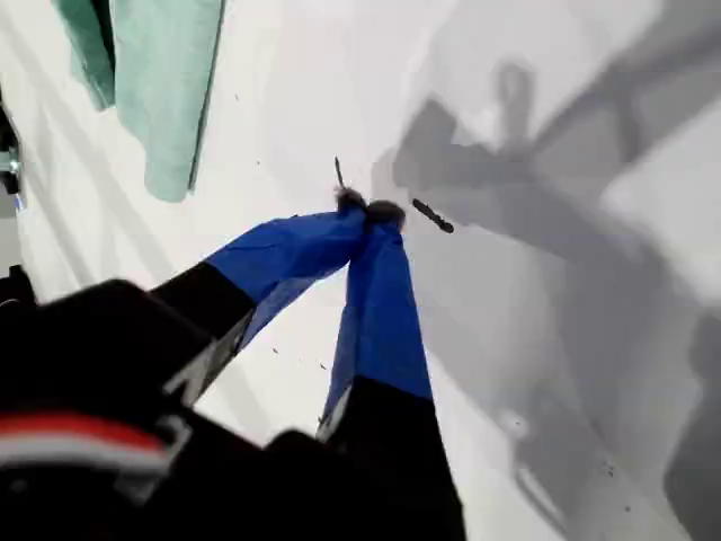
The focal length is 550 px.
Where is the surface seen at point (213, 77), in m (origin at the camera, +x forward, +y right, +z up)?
(0.237, -0.061, 0.083)

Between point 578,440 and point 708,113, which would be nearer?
point 708,113

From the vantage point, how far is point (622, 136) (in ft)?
0.38

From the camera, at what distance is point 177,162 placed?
0.880 ft

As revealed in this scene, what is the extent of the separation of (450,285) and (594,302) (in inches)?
1.72

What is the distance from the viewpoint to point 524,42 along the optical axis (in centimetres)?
12.7

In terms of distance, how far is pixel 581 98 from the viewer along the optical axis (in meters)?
0.12

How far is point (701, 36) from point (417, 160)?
0.248 ft

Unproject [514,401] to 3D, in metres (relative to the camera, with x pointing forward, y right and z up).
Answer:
(0.161, 0.046, -0.038)

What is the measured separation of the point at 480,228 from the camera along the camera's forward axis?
15.1 centimetres

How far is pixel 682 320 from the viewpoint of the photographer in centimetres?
11.9

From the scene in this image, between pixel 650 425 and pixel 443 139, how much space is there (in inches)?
3.47

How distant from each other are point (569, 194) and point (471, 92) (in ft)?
0.12

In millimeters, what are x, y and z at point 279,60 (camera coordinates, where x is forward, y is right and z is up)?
(196, -27, 74)

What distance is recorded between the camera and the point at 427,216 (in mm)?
165

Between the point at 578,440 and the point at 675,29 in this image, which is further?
the point at 578,440

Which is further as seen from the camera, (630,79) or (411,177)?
(411,177)

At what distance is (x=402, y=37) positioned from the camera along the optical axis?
0.500 ft

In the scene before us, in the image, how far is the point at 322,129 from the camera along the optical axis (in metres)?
0.19

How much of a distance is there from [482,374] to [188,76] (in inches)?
6.69

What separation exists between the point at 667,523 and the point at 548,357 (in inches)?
1.87
